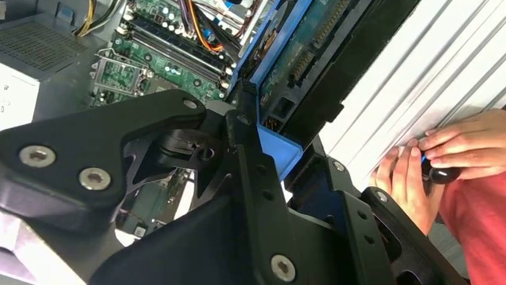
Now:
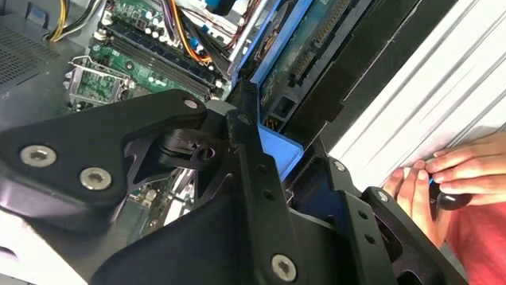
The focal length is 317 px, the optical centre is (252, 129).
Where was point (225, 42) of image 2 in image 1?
[233, 33]
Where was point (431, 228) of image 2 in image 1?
[424, 201]
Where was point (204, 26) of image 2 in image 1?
[215, 19]
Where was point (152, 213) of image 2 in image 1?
[169, 192]
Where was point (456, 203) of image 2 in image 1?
[447, 177]
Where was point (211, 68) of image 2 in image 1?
[221, 56]
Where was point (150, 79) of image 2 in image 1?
[166, 68]
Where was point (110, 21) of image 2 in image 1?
[131, 17]
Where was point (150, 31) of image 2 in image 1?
[167, 25]
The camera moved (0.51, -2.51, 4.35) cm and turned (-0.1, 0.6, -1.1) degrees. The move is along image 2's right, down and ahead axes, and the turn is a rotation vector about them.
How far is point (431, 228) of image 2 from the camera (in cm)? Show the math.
Same point in image 1: (424, 201)
Lens distortion: small
With the camera's turn undone = (424, 201) rotated by (0.1, -0.6, 1.1) degrees = (418, 203)
Shift in y = 203 - 228 = -25 px
Pixels from centre = 203 - 129 = 74 px
Depth = (focal length * move down - pixels from centre * move ahead) / shift = (317 * (-2.51) - 74 * 4.35) / (-25) = (-795.67 - 321.9) / (-25) = -1117.57 / (-25) = 44.7 cm
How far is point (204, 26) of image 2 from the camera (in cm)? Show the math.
Same point in image 1: (215, 19)
Lens distortion: small
With the camera's turn undone = (215, 19) rotated by (0.1, -0.6, 1.1) degrees = (214, 18)
Shift in x = 214 - 204 = 10 px
Pixels from centre = 214 - 252 = -38 px
Depth = (focal length * move right - pixels from centre * move ahead) / shift = (317 * 0.51 - (-38) * 4.35) / 10 = (161.67 - (-165.3)) / 10 = 326.97 / 10 = 32.7 cm
